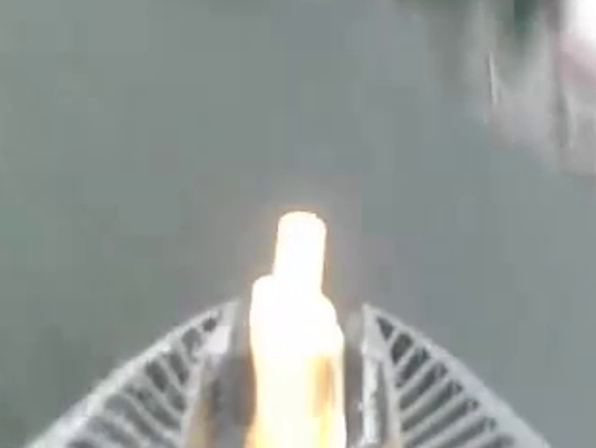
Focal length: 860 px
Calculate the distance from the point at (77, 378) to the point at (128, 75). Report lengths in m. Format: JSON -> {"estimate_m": 0.183}
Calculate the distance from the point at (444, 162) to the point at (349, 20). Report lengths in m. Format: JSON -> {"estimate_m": 0.126}
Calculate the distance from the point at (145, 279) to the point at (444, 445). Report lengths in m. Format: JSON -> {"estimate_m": 0.318}
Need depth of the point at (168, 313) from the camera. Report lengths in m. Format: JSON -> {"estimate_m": 0.399}
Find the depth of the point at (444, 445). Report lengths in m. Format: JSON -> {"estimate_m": 0.101}
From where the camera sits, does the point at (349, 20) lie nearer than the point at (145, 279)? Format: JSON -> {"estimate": false}
